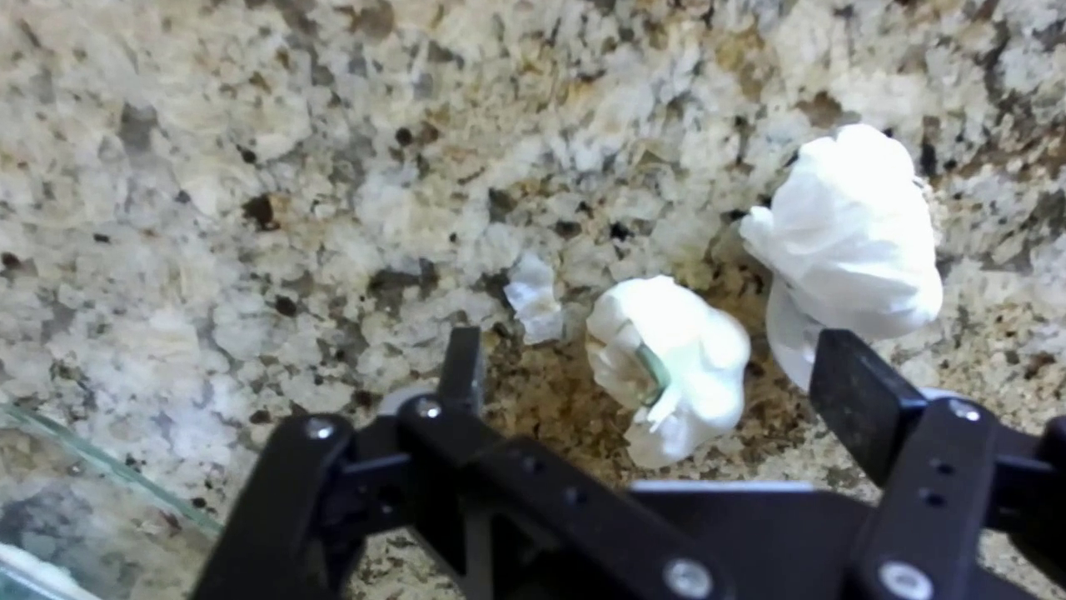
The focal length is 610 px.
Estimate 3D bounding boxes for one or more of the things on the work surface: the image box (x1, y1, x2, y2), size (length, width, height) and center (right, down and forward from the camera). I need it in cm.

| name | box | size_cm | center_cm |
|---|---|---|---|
| garlic skin piece | [585, 276, 750, 468] | [4.5, 4.1, 4.3] | [3.7, 1.3, 16.8] |

